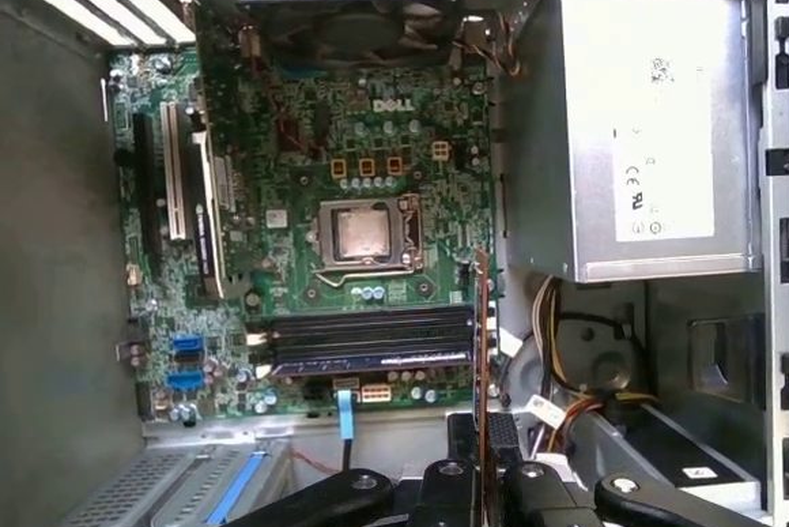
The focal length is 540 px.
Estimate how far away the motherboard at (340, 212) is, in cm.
35.7
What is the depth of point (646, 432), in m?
0.298
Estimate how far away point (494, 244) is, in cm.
36.5
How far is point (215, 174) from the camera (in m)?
0.283
